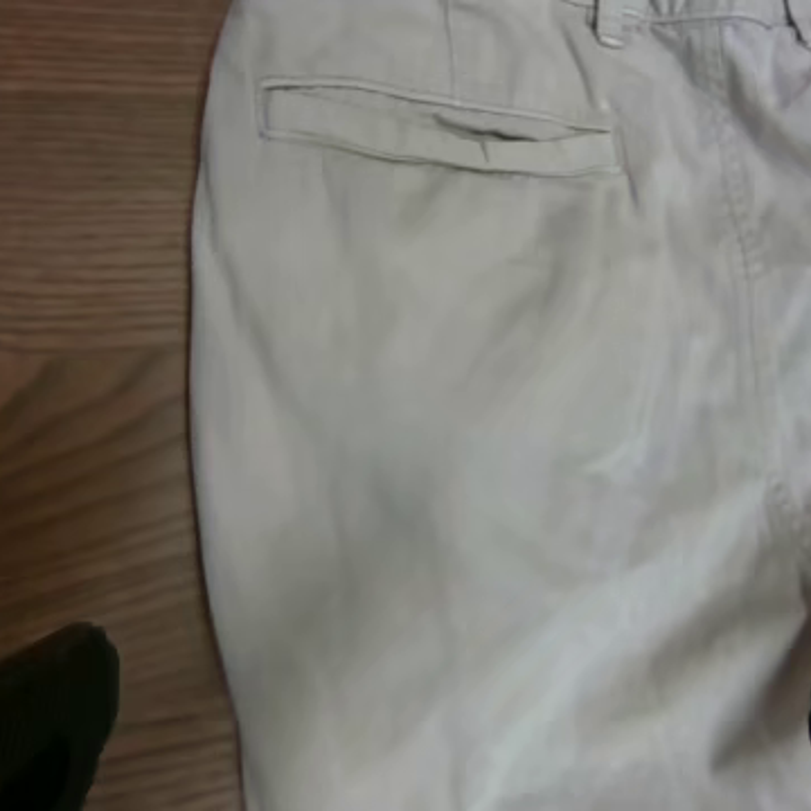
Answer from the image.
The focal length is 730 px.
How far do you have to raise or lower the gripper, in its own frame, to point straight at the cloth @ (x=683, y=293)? 2.5 cm down.
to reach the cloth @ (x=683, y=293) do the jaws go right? Yep.
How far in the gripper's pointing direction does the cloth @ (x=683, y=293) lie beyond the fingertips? 24.1 cm.
